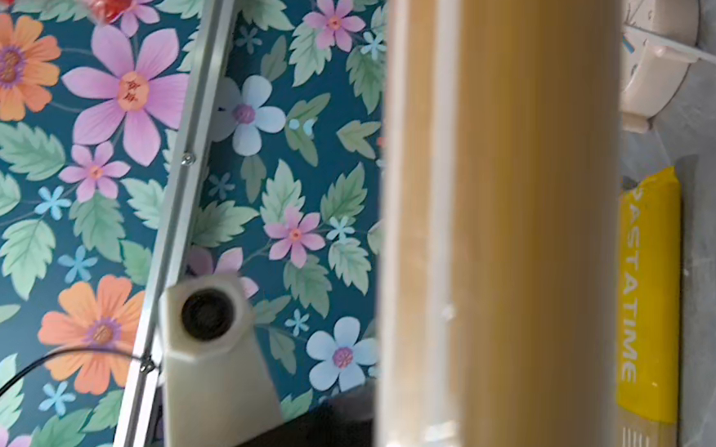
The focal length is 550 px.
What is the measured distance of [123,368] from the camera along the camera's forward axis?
711mm

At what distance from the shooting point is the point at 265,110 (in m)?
0.680

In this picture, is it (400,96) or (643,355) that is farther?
(643,355)

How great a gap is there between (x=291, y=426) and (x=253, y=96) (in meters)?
0.483

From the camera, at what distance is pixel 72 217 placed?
68.3 cm

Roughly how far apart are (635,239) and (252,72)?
1.569ft

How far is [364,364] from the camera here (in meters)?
0.733

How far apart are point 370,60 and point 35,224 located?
0.399m

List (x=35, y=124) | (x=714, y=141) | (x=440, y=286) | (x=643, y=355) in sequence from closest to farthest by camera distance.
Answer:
1. (x=440, y=286)
2. (x=714, y=141)
3. (x=643, y=355)
4. (x=35, y=124)

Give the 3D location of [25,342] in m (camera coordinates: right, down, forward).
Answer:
(-0.340, 0.110, 0.699)

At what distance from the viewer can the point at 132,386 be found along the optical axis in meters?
0.674

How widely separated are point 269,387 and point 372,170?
446mm

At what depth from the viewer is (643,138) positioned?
40.1 cm

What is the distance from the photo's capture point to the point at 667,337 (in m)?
0.336

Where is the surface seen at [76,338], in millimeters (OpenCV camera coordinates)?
(-293, 109, 702)

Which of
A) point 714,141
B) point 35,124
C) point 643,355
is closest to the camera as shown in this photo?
point 714,141

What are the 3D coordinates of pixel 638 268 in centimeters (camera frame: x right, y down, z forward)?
(19.3, 3.0, 35.4)

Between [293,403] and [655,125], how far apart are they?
531 millimetres

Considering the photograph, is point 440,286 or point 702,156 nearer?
point 440,286

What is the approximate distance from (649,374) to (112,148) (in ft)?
1.929

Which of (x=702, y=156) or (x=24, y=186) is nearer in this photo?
(x=702, y=156)

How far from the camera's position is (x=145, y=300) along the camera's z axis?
2.181 feet

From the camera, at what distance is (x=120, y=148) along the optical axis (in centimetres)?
67.5
